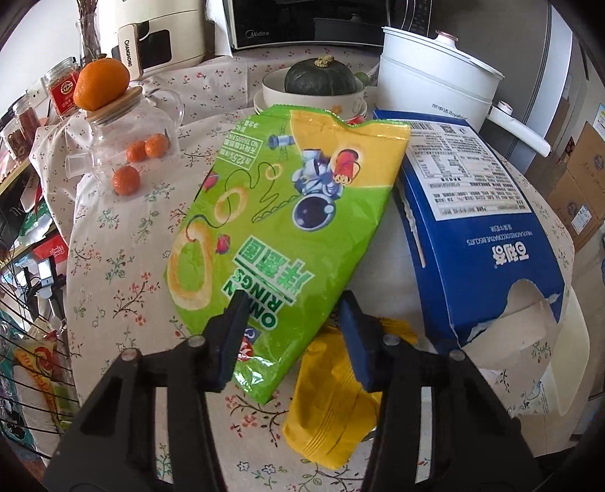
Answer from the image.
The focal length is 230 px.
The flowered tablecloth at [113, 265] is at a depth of 7.7 in.
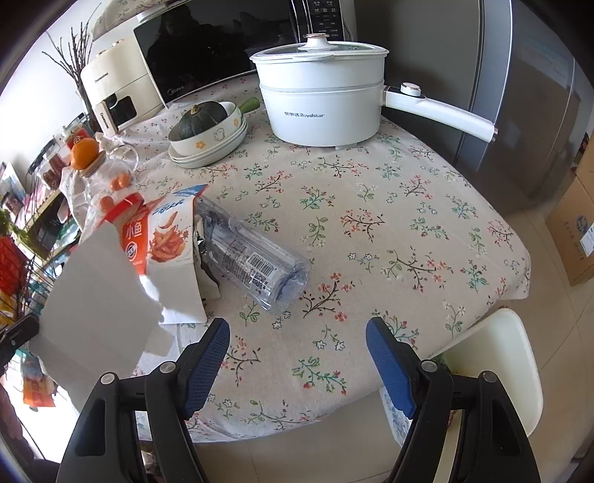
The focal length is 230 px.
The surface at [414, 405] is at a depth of 2.2 in.
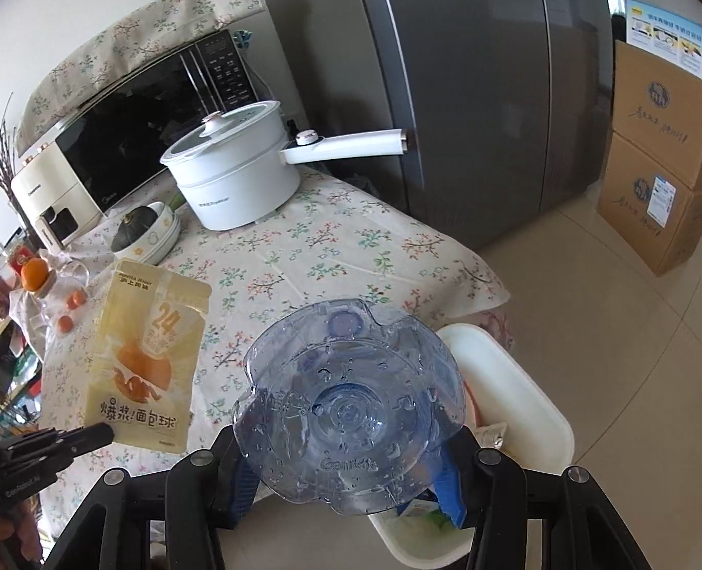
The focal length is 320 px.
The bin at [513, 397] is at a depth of 12.8 in.
